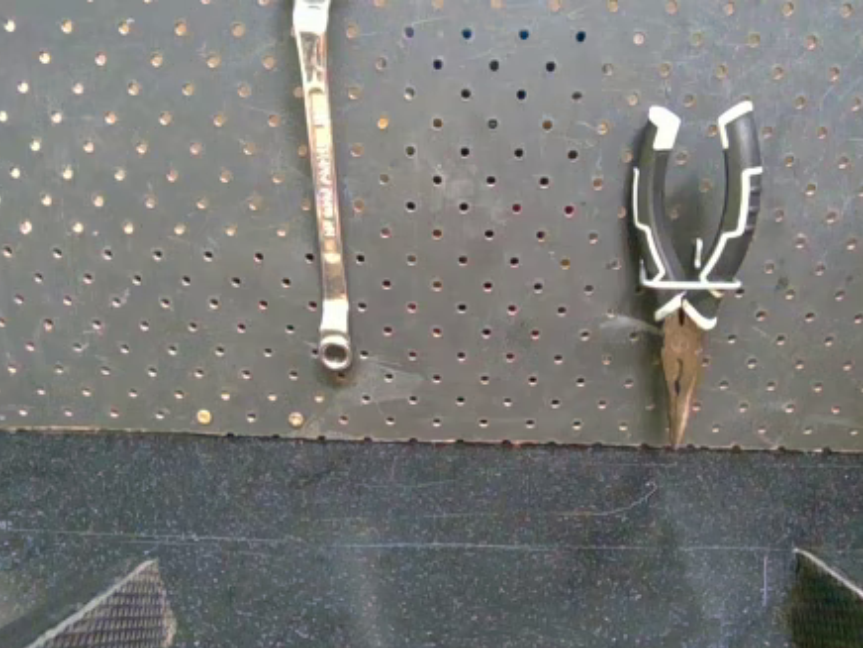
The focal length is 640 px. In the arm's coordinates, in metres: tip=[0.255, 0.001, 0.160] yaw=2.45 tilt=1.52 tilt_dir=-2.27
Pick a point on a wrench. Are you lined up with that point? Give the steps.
Wrench: pixel (323, 199)
Going straight down, the gripper lands: below the picture
Error right in the picture ~ -0.082 m
Error up in the picture ~ 0.237 m
Picture right, in the arm's axes = (cos(yaw), sin(yaw)) = (cos(2.45), sin(2.45)) = (-0.770, 0.638)
Picture up, in the arm's axes = (-sin(yaw), cos(yaw)) = (-0.638, -0.770)
Move = error right * picture right + error up * picture up = -0.082 * (-0.770, 0.638) + 0.237 * (-0.638, -0.770) = (-0.088, -0.235) m
New position = tip + move = (0.255, 0.001) + (-0.088, -0.235) = (0.167, -0.234) m
Distance to move = sqrt((-0.088)**2 + (-0.235)**2) = 0.251 m
Lined up (within 0.02 m)? 0.251 >= 0.02, so no
